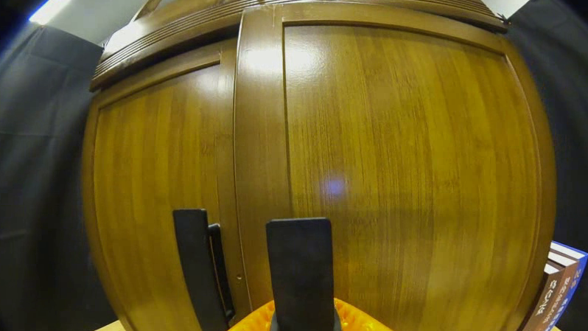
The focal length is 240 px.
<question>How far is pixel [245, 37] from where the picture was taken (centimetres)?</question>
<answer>Around 19.0 cm.</answer>
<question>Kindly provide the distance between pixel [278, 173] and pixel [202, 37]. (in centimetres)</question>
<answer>They're about 20.8 cm apart.</answer>
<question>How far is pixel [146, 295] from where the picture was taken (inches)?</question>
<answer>Around 8.3 in.</answer>
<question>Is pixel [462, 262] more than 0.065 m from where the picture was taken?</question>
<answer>yes</answer>
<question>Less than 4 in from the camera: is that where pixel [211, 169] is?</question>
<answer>no</answer>
